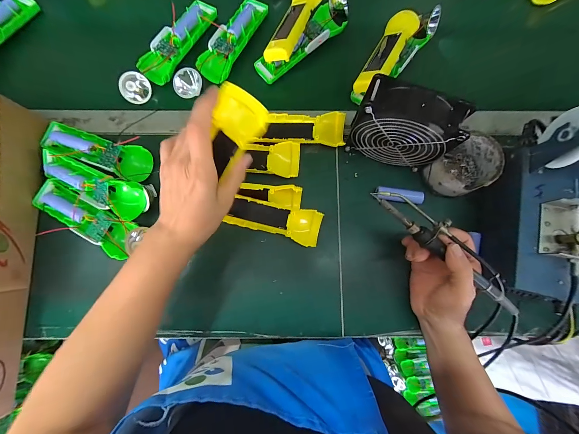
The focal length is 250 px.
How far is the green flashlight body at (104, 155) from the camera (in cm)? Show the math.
Endpoints: (46, 129), (152, 169)
Actual size ≈ 16.5 cm
Size in the image = √((152 − 46)² + (169 − 129)²) = 113 px
Distance = focal length × actual size / size in the image = 250 × 16.5 / 113 = 36.5 cm
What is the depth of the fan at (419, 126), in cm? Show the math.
Endpoints: (359, 105), (468, 138)
Actual size ≈ 14.8 cm
Size in the image = √((468 − 359)² + (138 − 105)²) = 114 px
Distance = focal length × actual size / size in the image = 250 × 14.8 / 114 = 32.5 cm
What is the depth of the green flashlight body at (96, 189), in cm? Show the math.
Endpoints: (42, 167), (149, 207)
Actual size ≈ 15.6 cm
Size in the image = √((149 − 42)² + (207 − 167)²) = 114 px
Distance = focal length × actual size / size in the image = 250 × 15.6 / 114 = 34.2 cm
